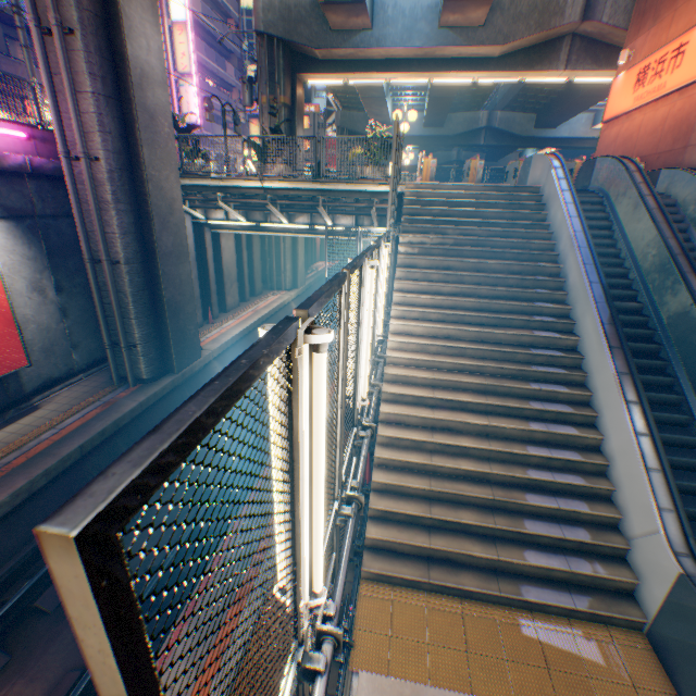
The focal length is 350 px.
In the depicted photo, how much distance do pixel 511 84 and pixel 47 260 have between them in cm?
3948

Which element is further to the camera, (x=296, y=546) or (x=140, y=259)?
(x=140, y=259)

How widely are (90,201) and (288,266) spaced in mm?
14885

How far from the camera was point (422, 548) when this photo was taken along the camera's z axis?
5.50 meters

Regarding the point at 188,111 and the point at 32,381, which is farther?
the point at 188,111

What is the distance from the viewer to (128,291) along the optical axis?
10.0 meters

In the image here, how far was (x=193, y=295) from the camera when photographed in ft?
39.8

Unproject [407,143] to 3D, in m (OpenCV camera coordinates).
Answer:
(6.70, -23.18, 39.34)

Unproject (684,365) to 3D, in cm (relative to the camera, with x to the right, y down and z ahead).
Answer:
(675, 36, 698)

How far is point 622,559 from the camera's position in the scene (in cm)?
533

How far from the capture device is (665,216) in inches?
328

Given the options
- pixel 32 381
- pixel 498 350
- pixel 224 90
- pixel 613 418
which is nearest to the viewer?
pixel 613 418

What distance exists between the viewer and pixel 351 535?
3291mm

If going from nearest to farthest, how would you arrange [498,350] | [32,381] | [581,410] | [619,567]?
[619,567] < [581,410] < [498,350] < [32,381]

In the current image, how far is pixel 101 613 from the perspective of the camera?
0.58 meters

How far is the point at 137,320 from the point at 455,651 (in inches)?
424

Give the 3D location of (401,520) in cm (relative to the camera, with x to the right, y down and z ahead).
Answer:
(90, 289, 583)

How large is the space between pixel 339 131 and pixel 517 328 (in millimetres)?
39652

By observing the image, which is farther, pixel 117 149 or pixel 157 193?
pixel 157 193

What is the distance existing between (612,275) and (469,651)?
9.08 meters

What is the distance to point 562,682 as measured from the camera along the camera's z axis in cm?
431

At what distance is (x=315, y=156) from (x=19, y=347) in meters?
9.86

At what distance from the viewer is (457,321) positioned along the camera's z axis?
26.2 feet
